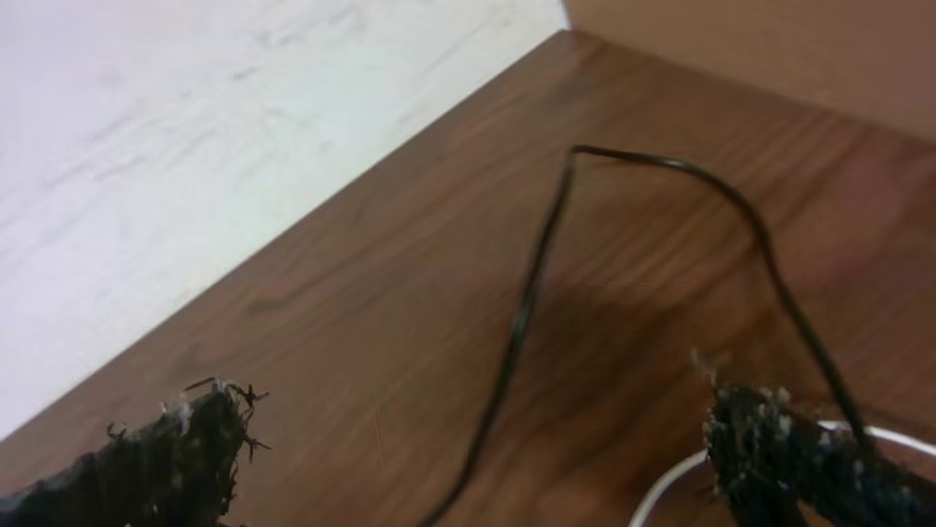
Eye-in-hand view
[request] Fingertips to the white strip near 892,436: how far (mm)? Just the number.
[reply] 184
